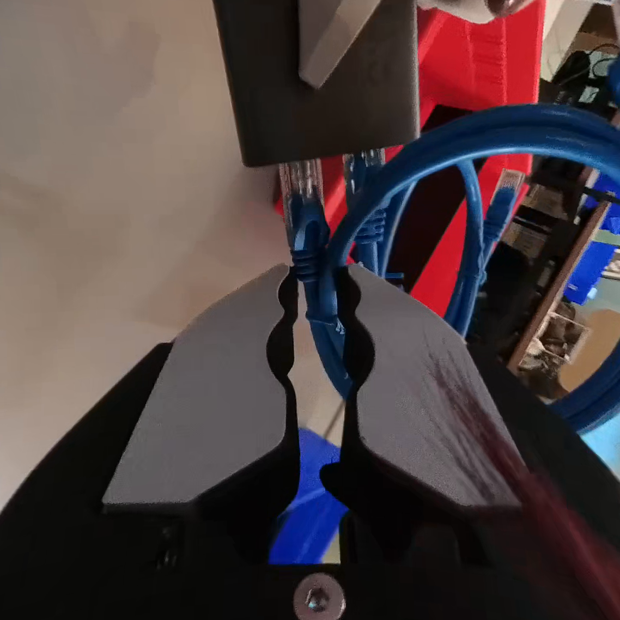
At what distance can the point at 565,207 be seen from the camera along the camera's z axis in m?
1.951

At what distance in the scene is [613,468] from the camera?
3368mm

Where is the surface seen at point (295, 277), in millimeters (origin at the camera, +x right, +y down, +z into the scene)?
(-4, -9, 124)

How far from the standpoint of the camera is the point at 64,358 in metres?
0.248

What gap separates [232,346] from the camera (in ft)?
0.312

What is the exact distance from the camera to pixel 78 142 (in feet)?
0.649

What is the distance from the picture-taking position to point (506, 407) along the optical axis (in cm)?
7.9

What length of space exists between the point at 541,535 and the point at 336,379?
84mm

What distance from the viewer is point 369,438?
7.4 cm

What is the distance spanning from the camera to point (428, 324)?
3.92 inches

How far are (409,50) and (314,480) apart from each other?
0.421 meters

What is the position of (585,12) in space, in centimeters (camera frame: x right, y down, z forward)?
(47.0, -50.6, 71.4)

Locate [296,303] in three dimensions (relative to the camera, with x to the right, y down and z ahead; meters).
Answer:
(-0.004, -0.002, 0.127)

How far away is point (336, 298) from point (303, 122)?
0.164ft

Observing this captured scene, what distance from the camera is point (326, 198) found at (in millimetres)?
247
